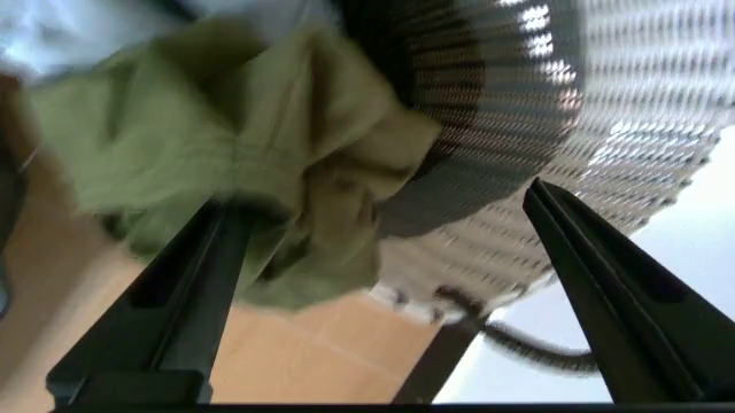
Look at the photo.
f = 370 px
### If you measured straight from the point at <564, 333> to the point at <543, 392> with a ruler, what would you get? Tell me briefly.
Best guess: 11.4 centimeters.

### If you measured straight from the point at <541, 380> to the point at <688, 203> with a ruler, what would you get? Tell me briefly.
Best guess: 40.4 centimeters.

### If you measured straight from the point at <525, 376> to the point at <535, 381> with a ruler, what would you get? Tell me briefly.
Best guess: 1.9 centimeters.

### Can you tell how far the point at <688, 203> is from the camera? Tell me briefly.
Looks like 65.0 centimeters.

### From this vantage point, how far off is the point at <543, 392>? Tell me briefly.
I'd estimate 66.1 centimeters.

### Find out if the point at <541, 380> is farther than 200 centimeters from the camera
Yes or no?
No.

### Find the distance between the point at <525, 376> and the camera. Tell me briefly.
The camera is 69.5 centimeters from the point at <525, 376>.

### What's the range from the camera to the point at <535, 381>? Tell me briefly.
68.1 centimeters.

